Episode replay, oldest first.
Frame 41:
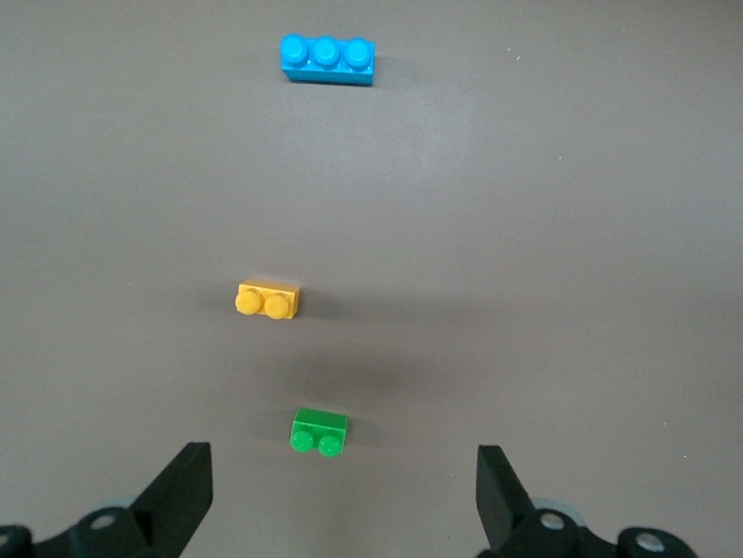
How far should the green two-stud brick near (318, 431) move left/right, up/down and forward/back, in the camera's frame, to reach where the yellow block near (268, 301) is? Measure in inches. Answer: left 1.9 inches / up 6.1 inches / back 1.6 inches
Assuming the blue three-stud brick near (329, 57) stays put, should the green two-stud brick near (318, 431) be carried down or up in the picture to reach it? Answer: up
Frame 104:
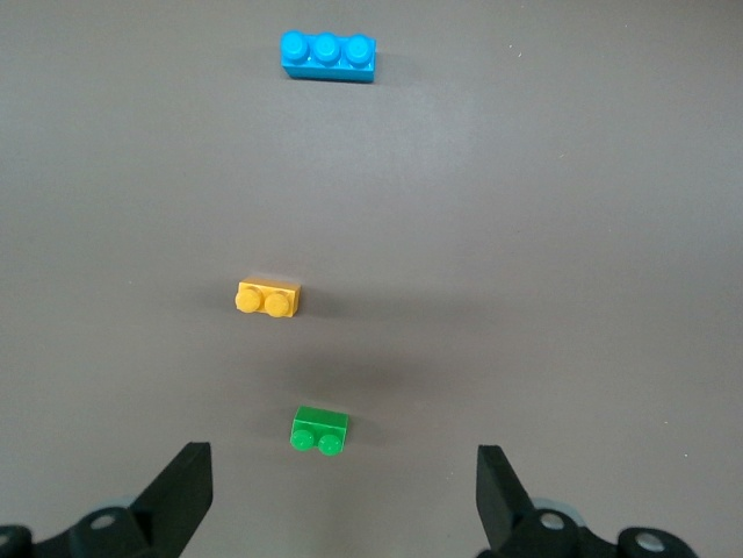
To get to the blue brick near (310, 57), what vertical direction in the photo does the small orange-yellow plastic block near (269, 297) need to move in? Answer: up
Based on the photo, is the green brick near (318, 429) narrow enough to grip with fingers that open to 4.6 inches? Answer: yes
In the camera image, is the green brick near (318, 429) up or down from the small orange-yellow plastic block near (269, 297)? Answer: down
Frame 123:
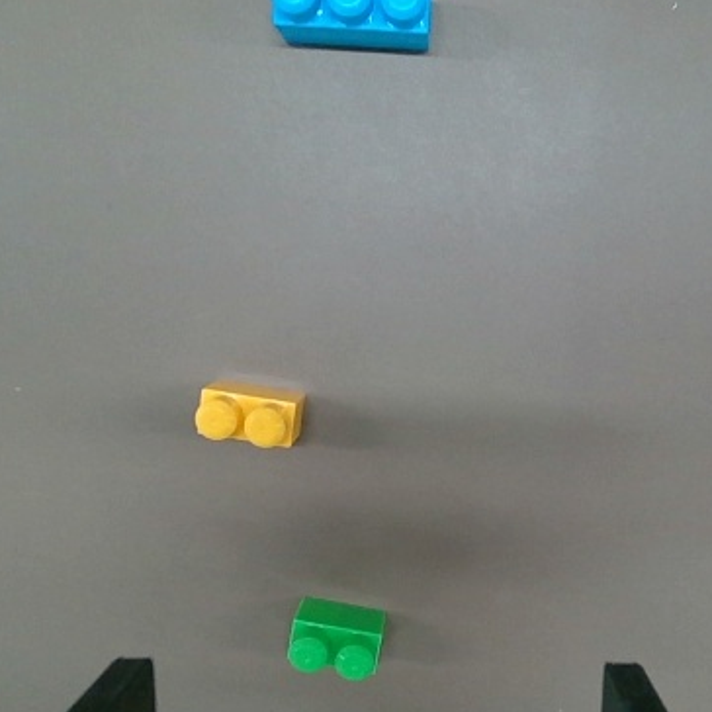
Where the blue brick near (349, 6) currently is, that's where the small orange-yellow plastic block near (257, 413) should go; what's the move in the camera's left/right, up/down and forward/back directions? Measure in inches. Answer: right 2.5 inches / up 9.3 inches / back 1.9 inches
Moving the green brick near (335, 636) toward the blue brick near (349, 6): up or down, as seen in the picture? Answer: up
